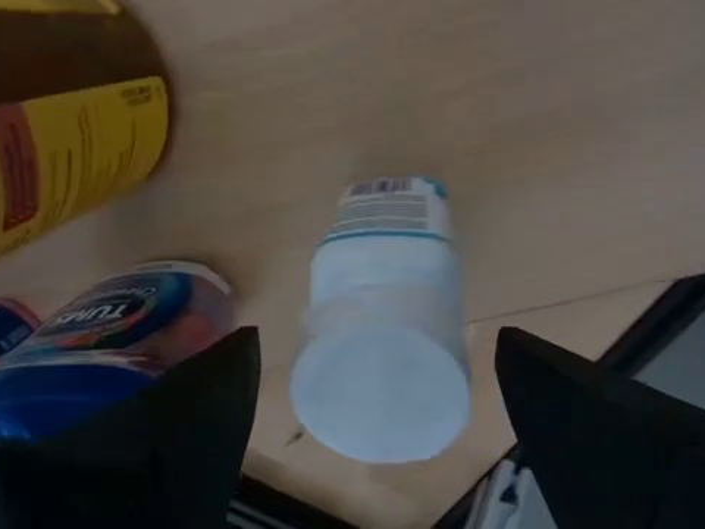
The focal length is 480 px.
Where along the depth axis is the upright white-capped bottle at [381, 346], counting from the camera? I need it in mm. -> around 95 millimeters
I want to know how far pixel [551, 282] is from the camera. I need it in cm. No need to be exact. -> around 17 centimeters
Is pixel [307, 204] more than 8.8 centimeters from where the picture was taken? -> yes
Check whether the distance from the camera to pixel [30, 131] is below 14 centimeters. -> yes
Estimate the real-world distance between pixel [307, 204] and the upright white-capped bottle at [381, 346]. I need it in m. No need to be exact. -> around 0.09 meters
